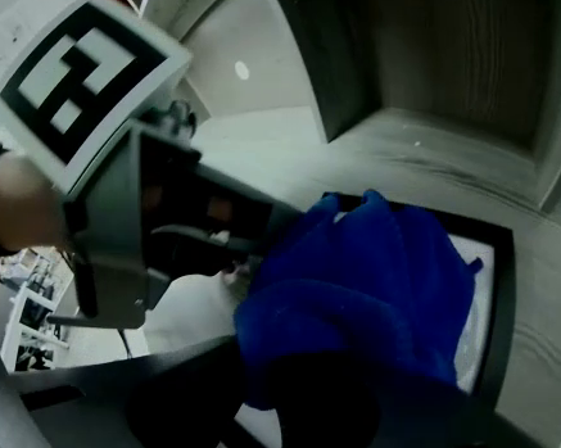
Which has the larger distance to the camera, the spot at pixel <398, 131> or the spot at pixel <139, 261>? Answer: the spot at pixel <398, 131>
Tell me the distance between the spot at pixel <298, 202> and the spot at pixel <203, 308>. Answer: 0.141 m
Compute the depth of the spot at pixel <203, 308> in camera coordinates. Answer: 0.157 m
